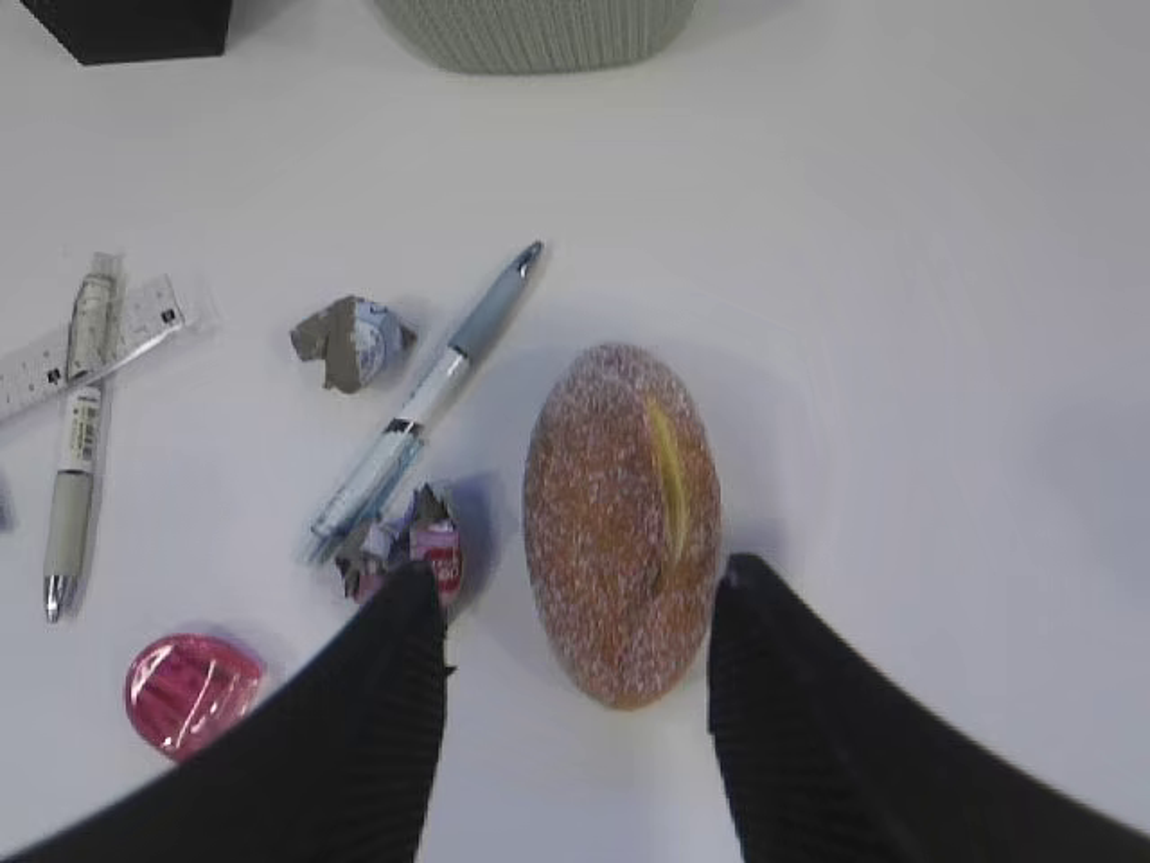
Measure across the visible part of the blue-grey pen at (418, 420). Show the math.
True span ≈ 13.8 cm
Edge pixels: (314, 559), (535, 267)
Apparent span = √((535 - 314)² + (559 - 267)²) = 366 px
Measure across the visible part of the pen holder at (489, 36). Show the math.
True span ≈ 11.0 cm
Edge pixels: (406, 36), (674, 36)
Apparent span = 674 - 406 = 268 px
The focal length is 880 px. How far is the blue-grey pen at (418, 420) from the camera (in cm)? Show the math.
Depth = focal length · true span / apparent span = 880 · 13.8 / 366 = 33.2 cm
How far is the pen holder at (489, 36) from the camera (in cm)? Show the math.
Depth = focal length · true span / apparent span = 880 · 11.0 / 268 = 36.1 cm
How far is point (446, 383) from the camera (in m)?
0.332
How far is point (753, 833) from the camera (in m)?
0.100
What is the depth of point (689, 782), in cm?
28.7
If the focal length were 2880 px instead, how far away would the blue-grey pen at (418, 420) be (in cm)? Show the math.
Depth = focal length · true span / apparent span = 2880 · 13.8 / 366 = 108.6 cm
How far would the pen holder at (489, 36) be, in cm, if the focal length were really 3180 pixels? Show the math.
Depth = focal length · true span / apparent span = 3180 · 11.0 / 268 = 130.5 cm
